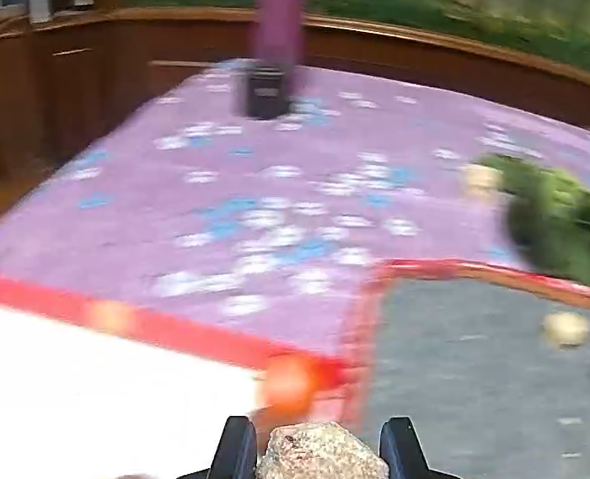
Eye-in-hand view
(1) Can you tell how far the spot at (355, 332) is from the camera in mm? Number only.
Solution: 312
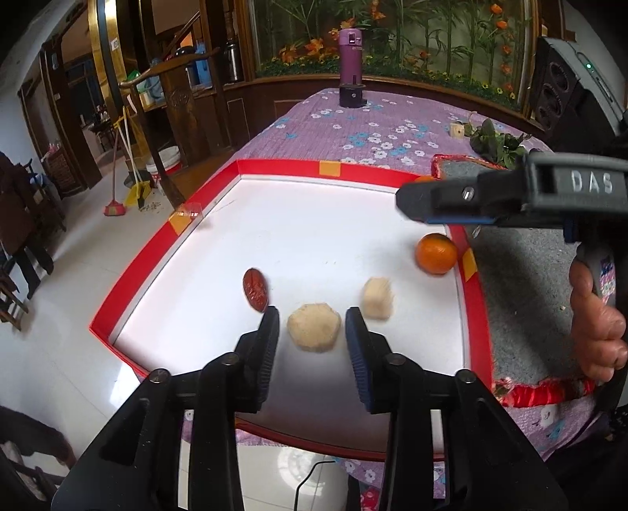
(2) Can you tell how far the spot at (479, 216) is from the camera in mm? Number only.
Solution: 89
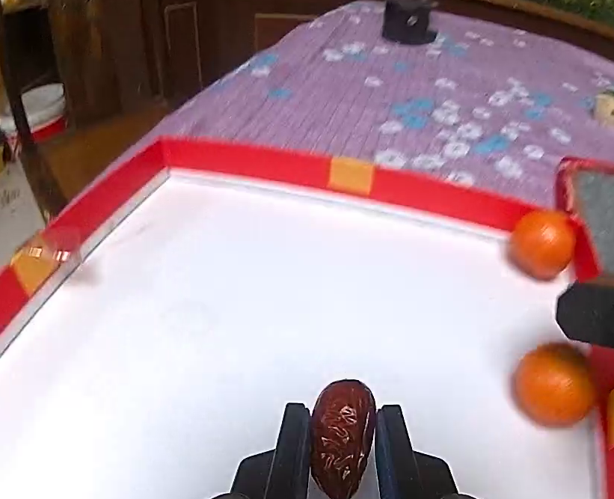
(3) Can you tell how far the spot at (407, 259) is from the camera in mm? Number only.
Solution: 232
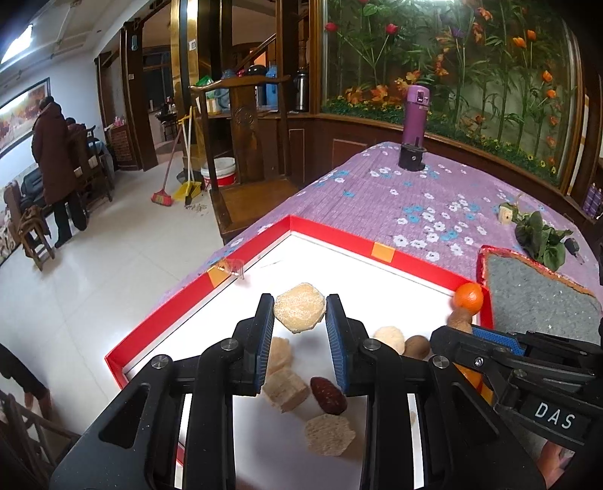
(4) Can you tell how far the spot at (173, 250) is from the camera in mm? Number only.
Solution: 1466
